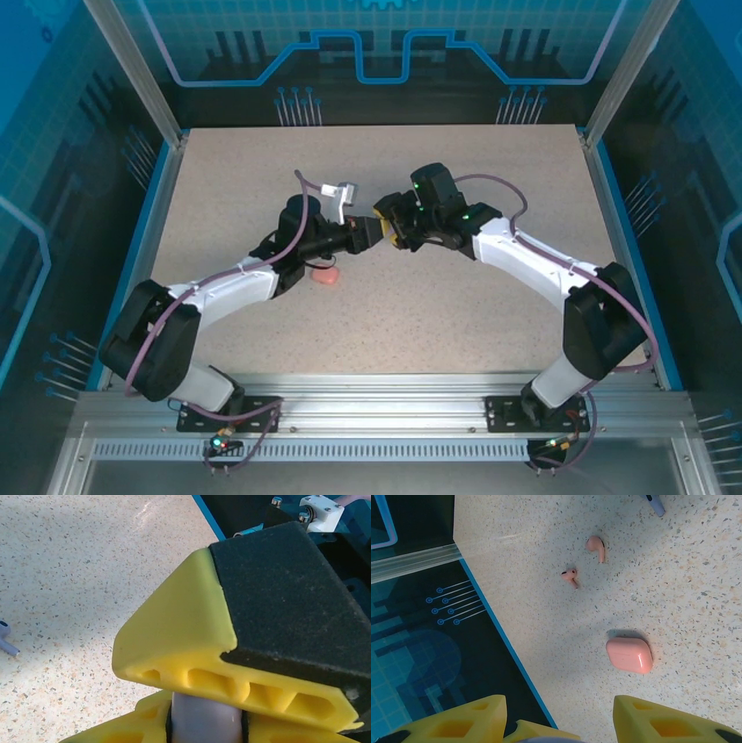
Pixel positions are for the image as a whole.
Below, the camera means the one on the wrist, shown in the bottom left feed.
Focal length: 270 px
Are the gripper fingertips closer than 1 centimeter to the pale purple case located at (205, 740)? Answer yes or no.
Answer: No.
